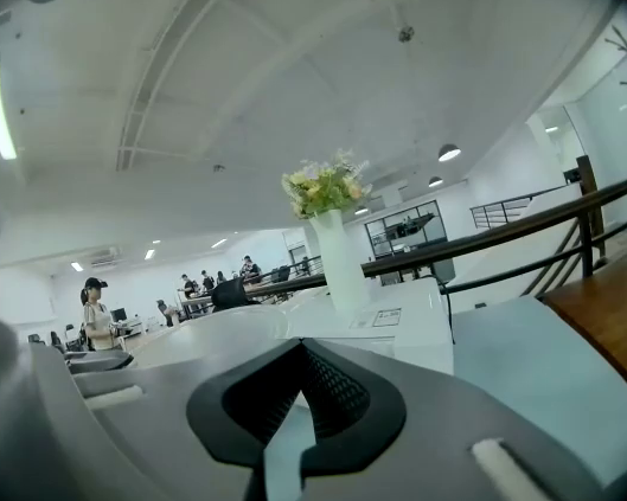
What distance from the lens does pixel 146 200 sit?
2.194 m

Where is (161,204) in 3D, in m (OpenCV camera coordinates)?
(-2.528, -0.785, 2.390)

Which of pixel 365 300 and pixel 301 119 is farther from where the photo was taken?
pixel 301 119

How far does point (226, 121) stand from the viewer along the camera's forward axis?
7.494 ft

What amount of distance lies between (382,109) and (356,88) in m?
0.803

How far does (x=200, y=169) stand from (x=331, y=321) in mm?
3718

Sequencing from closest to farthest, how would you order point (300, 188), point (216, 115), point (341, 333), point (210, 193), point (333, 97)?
point (341, 333), point (300, 188), point (216, 115), point (333, 97), point (210, 193)

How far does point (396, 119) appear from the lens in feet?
10.052

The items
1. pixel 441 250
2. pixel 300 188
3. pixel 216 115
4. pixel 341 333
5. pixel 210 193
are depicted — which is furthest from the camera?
pixel 210 193

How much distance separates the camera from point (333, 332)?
32.9 centimetres

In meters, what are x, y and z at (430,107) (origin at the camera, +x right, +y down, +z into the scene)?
(2.384, -2.882, 2.676)

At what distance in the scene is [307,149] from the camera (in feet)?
11.880

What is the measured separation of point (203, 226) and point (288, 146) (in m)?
2.326

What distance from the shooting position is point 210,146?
8.556 ft

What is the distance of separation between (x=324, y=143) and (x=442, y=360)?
4194 mm

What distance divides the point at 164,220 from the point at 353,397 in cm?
349.8

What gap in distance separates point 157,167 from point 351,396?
3.783 meters

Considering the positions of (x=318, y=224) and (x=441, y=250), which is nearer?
(x=318, y=224)

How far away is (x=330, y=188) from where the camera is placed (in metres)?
0.390

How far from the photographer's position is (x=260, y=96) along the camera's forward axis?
206.9 cm

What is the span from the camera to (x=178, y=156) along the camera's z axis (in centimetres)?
244.3

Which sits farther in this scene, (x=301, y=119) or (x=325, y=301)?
(x=301, y=119)

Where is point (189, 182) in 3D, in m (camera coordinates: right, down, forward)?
(-2.255, -1.243, 2.742)
